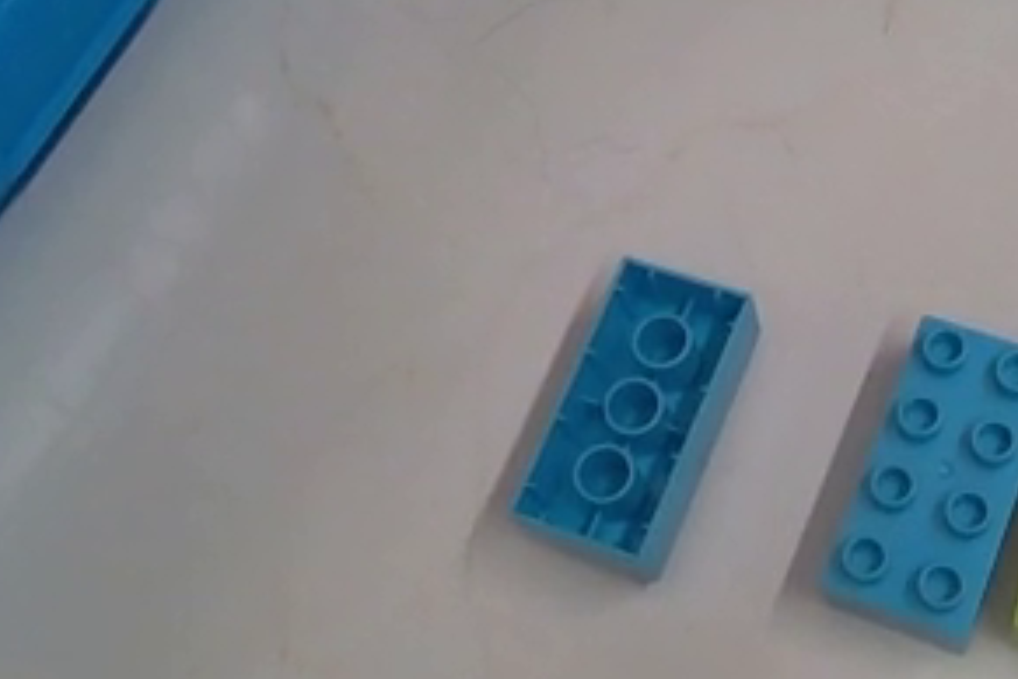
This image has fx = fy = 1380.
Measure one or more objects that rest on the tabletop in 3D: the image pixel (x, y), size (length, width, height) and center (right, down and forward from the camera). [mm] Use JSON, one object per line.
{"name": "light blue toy brick", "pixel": [645, 404], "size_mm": [65, 37, 22], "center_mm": [31, 18, 304]}

